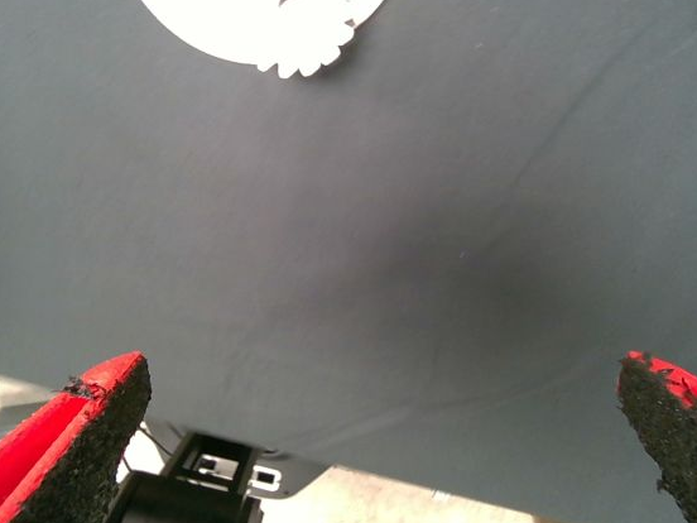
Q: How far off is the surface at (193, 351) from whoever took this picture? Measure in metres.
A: 0.302 metres
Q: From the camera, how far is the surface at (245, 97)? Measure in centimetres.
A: 24.2 centimetres
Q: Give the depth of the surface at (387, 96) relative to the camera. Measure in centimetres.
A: 23.9 centimetres
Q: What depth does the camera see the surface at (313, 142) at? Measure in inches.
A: 9.8 inches
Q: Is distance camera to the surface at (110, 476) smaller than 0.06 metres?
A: no
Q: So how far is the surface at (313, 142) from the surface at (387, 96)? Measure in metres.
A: 0.044 metres
